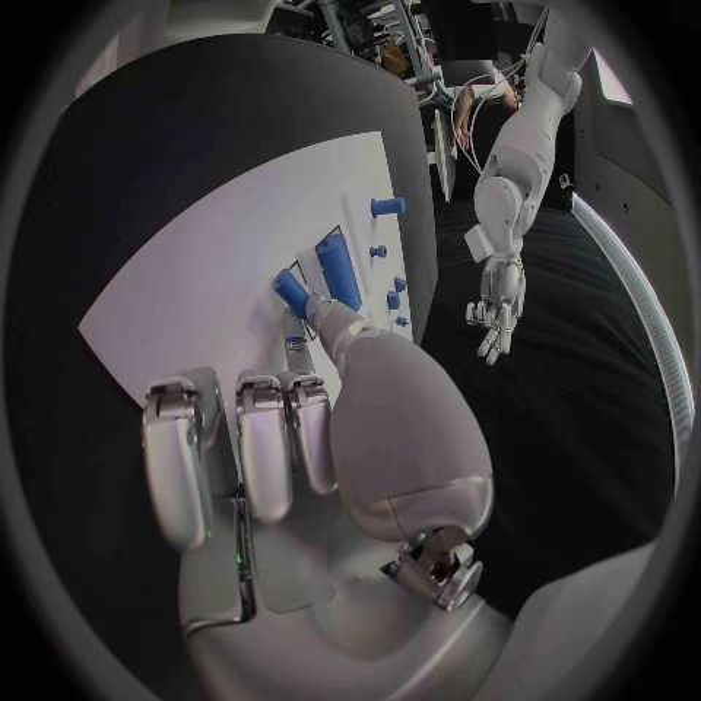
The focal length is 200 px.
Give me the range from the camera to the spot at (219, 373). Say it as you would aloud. One hundred sixteen millimetres.
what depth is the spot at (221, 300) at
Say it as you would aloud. One hundred twelve millimetres.
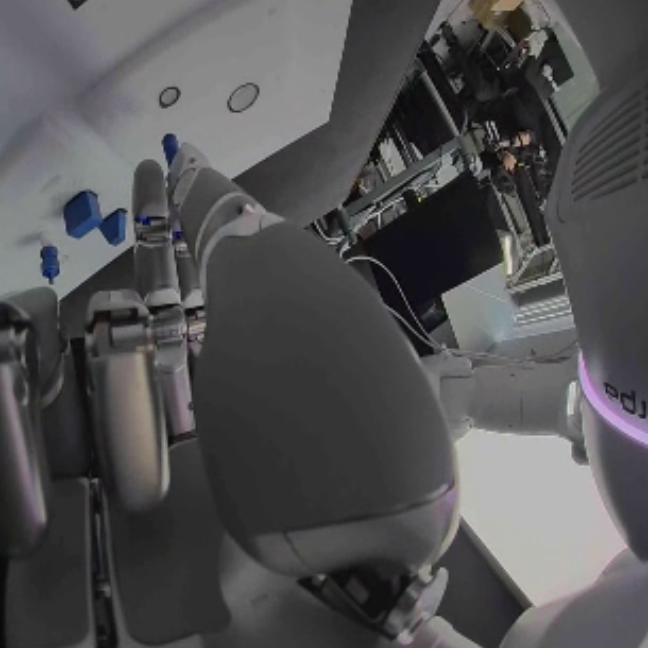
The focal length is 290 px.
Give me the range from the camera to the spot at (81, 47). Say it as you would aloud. Sixty millimetres.
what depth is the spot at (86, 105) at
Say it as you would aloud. Eighty-one millimetres.
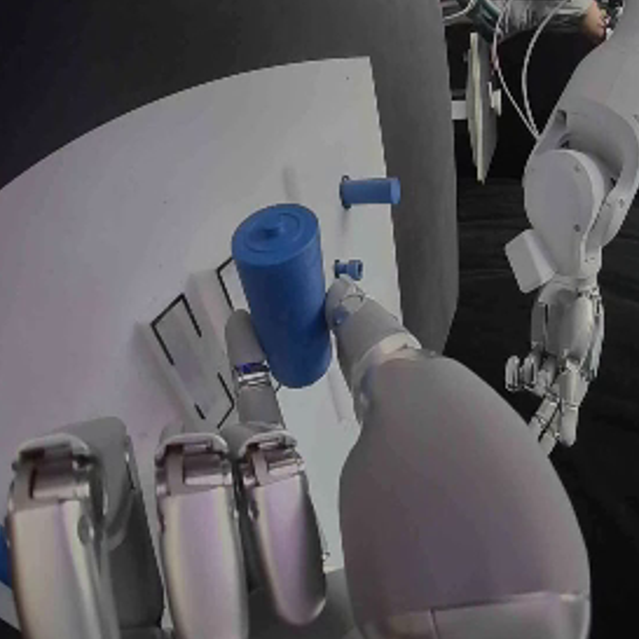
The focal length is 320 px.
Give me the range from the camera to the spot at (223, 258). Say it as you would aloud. One hundred sixty-one millimetres.
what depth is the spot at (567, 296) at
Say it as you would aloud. Two hundred ninety-one millimetres.
